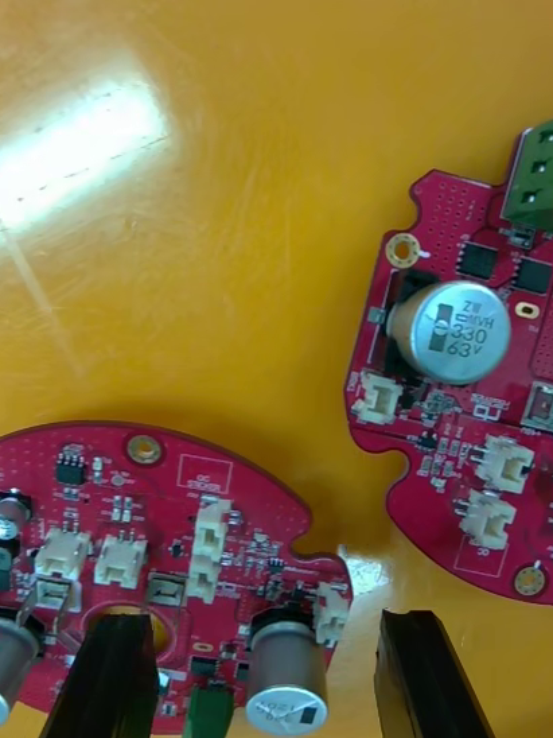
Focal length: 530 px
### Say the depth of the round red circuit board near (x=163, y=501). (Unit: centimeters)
10.0 cm

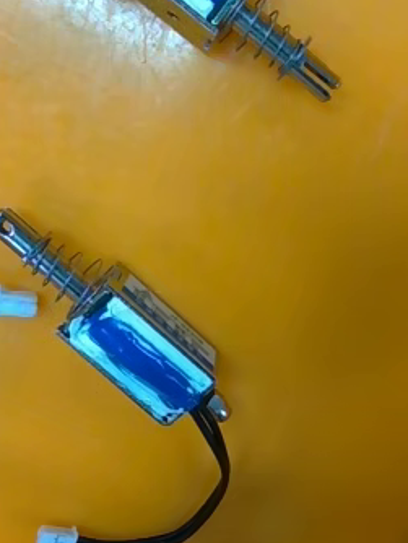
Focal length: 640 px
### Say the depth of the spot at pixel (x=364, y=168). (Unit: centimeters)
13.0 cm

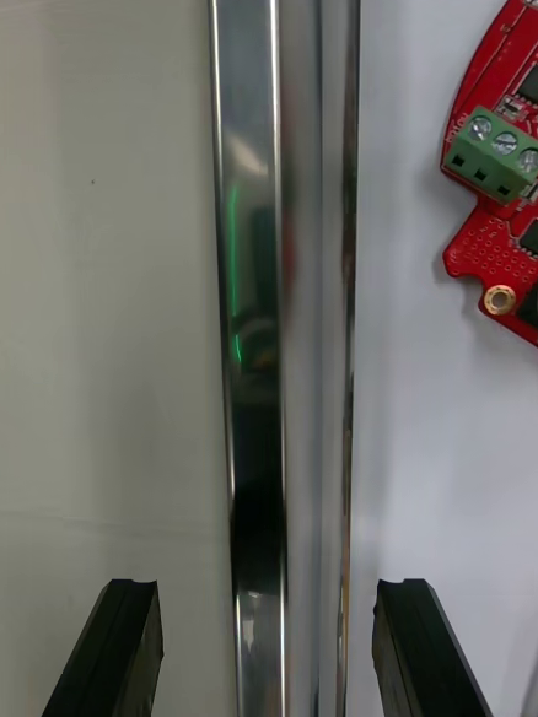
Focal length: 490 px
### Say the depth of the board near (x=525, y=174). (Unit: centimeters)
8.2 cm

